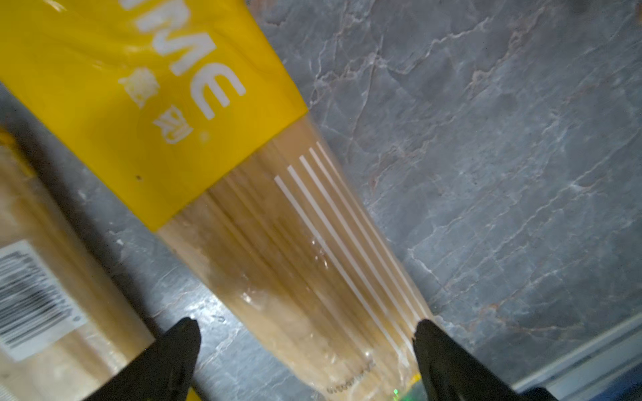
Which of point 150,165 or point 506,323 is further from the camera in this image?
point 506,323

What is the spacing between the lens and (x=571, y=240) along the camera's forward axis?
0.474 ft

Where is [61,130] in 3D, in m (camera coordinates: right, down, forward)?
(-0.077, -0.021, 0.070)

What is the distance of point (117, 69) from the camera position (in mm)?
67

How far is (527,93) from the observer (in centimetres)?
11.7

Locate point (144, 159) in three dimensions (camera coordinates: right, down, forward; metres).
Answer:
(-0.052, -0.013, 0.073)

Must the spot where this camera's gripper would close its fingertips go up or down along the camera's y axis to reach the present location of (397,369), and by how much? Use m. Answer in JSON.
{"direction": "down", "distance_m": 0.029}

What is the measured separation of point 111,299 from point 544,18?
241mm

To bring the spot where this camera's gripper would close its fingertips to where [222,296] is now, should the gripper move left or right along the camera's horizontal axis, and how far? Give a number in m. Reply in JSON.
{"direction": "left", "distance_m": 0.034}

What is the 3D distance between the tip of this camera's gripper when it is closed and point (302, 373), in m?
0.027

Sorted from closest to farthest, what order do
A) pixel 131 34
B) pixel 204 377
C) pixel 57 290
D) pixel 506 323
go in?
pixel 131 34, pixel 57 290, pixel 204 377, pixel 506 323

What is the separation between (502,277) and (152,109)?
203mm

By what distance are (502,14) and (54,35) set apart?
17.3cm

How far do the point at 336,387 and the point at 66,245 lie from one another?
0.134m

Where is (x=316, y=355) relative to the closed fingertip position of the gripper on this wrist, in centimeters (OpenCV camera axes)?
(0.5, 1.4, 0.6)

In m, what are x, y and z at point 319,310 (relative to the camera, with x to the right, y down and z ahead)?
(0.005, 0.044, 0.095)

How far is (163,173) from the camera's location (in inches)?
2.92

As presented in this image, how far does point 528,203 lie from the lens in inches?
5.25

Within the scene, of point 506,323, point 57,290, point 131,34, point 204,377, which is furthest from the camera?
point 506,323

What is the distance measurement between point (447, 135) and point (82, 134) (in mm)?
151

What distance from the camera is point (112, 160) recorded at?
0.073 m

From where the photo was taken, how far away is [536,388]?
0.171 meters

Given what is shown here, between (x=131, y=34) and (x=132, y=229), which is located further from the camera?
(x=132, y=229)

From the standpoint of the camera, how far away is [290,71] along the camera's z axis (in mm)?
100

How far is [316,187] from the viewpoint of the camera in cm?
8.8

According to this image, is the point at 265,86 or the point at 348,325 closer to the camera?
the point at 265,86

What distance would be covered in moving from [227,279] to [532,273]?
18.9 centimetres
